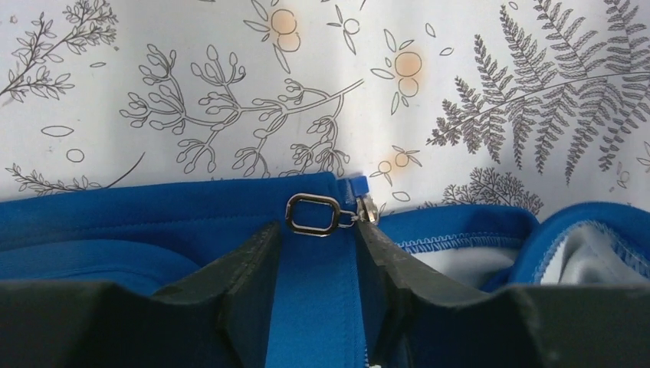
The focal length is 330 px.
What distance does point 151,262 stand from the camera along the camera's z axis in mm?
131

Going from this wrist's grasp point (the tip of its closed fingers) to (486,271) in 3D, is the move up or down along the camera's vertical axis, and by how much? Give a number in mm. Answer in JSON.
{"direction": "down", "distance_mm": 23}

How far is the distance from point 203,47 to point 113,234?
0.086 meters

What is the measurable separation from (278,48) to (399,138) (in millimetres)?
67

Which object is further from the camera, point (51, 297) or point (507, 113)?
point (507, 113)

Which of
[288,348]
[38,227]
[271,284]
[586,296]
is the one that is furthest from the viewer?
[288,348]

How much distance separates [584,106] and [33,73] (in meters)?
0.249

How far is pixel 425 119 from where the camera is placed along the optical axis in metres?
0.154

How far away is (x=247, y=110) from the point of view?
141 mm

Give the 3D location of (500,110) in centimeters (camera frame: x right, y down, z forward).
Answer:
(8.5, -3.7, 16.0)

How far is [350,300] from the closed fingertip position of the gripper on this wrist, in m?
0.039

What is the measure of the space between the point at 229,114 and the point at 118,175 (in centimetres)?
5.3

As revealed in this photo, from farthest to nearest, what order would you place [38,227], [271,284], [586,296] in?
[38,227] → [271,284] → [586,296]

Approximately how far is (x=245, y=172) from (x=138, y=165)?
44mm

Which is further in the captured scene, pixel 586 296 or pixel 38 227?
pixel 38 227

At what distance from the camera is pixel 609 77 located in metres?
0.166

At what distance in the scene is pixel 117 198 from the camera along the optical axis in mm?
136

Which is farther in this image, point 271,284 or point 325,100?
point 325,100

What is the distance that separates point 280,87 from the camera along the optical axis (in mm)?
142

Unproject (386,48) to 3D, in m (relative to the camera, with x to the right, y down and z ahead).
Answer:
(0.027, -0.062, 0.146)

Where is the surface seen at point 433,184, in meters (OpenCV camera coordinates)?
(0.052, -0.002, 0.161)

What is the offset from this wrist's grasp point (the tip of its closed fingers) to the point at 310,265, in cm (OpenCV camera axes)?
(-0.6, 1.8, 0.4)

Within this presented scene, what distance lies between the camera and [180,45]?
0.133m

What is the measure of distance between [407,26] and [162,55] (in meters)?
0.105

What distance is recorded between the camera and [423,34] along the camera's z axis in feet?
0.484

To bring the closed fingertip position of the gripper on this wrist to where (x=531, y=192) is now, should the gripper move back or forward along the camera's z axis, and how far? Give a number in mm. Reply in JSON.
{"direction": "forward", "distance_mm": 21}

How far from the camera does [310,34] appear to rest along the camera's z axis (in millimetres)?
140
